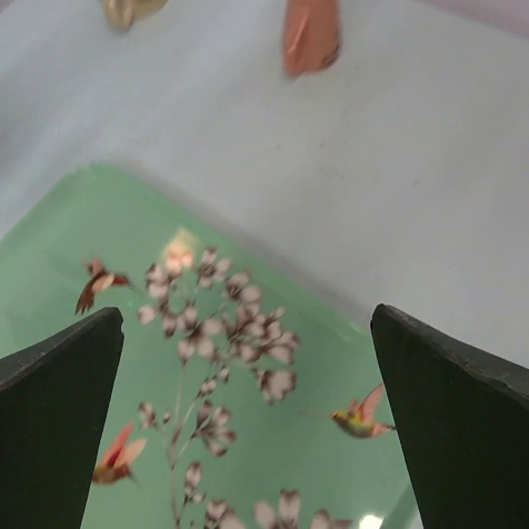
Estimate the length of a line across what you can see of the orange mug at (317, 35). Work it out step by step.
Physical span ~ 6.5 cm
Edge pixels: (283, 35), (340, 35)
Apparent span = 340 - 283 = 57 px
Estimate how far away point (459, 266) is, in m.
0.394
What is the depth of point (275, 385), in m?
0.369
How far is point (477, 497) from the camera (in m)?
0.082
